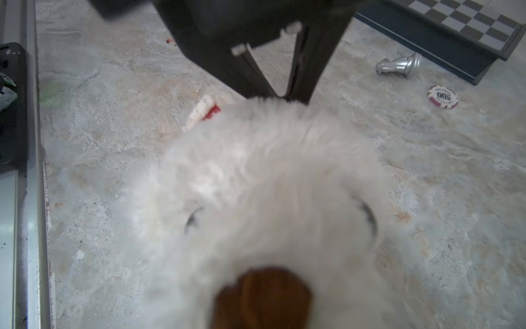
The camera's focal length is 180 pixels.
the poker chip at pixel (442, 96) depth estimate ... 26 cm
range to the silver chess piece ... 26 cm
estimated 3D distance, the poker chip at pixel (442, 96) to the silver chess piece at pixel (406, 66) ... 7 cm
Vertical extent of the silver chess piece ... 3 cm
